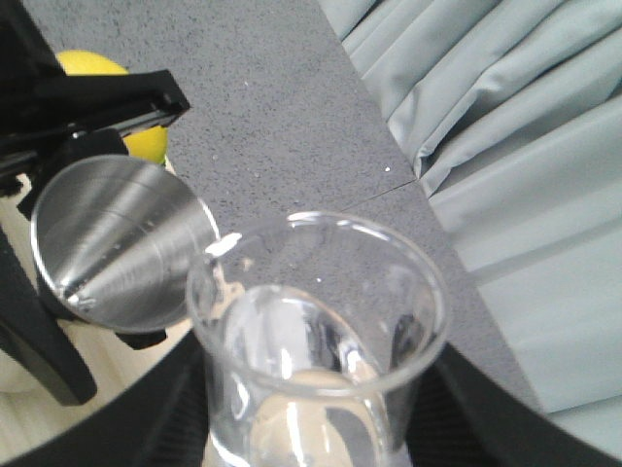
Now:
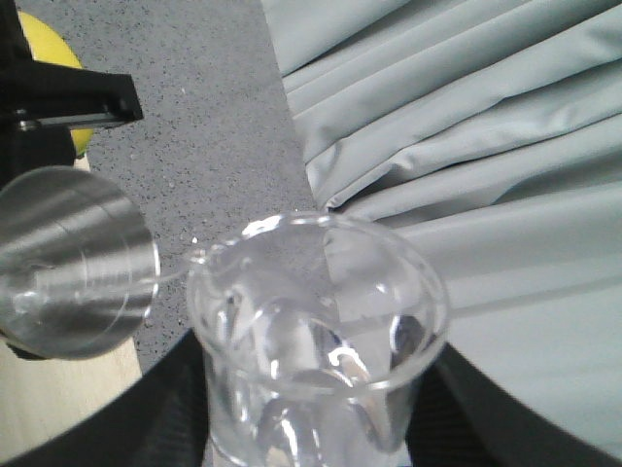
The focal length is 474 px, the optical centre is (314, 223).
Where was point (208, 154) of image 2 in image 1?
[285, 137]
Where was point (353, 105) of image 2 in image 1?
[420, 43]
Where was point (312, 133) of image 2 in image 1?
[385, 87]
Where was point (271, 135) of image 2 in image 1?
[344, 102]
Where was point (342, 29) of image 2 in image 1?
out of view
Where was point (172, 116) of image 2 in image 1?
[242, 110]
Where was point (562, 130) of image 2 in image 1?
out of view
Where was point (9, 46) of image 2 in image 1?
[32, 65]
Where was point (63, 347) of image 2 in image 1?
moved
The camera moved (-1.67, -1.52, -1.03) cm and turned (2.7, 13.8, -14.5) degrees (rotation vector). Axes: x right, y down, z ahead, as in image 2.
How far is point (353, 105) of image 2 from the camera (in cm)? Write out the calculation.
Same point in image 1: (420, 43)
Lens distortion: small
With the camera's turn undone = (420, 43) rotated by (-2.7, -13.8, 14.5) degrees = (341, 90)
Shift in y = 90 − 105 = -15 px
Pixels from centre = 90 − 223 = -133 px
Depth = (focal length × move down − pixels from centre × move ahead) / shift = (474 × (-1.52) − (-133) × (-1.03)) / (-15) = (-720.48 − 136.99) / (-15) = -857.47 / (-15) = 57.2 cm
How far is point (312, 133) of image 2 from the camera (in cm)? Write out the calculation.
Same point in image 1: (385, 87)
Lens distortion: small
With the camera's turn undone = (385, 87) rotated by (-2.7, -13.8, 14.5) degrees = (299, 120)
Shift in x = 299 − 312 = -13 px
Pixels from centre = 299 − 314 = -15 px
Depth = (focal length × move right − pixels from centre × move ahead) / shift = (474 × (-1.67) − (-15) × (-1.03)) / (-13) = (-791.58 − 15.45) / (-13) = -807.03 / (-13) = 62.1 cm
